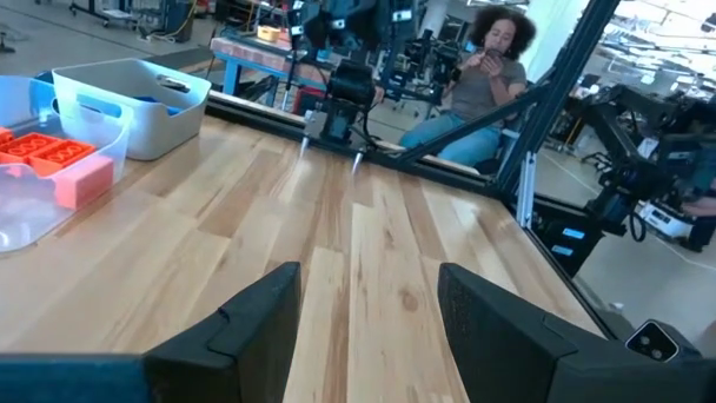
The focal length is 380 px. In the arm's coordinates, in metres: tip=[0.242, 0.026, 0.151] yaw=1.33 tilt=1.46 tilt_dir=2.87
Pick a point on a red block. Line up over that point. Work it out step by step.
Red block: pixel (84, 180)
Where the gripper would land: below the image
Gap right in the image ~ -0.231 m
Gap up in the image ~ 0.250 m
Image right, in the arm's axes = (cos(yaw), sin(yaw)) = (cos(1.33), sin(1.33)) = (0.238, 0.971)
Image up, in the arm's axes = (-sin(yaw), cos(yaw)) = (-0.971, 0.238)
Move = gap right * image right + gap up * image up = -0.231 * (0.238, 0.971) + 0.250 * (-0.971, 0.238) = (-0.298, -0.165) m
New position = tip + move = (0.242, 0.026) + (-0.298, -0.165) = (-0.056, -0.139) m
Length of the move = sqrt((-0.298)**2 + (-0.165)**2) = 0.341 m
Lined up before moving (within 0.02 m)? 0.341 >= 0.02, so no
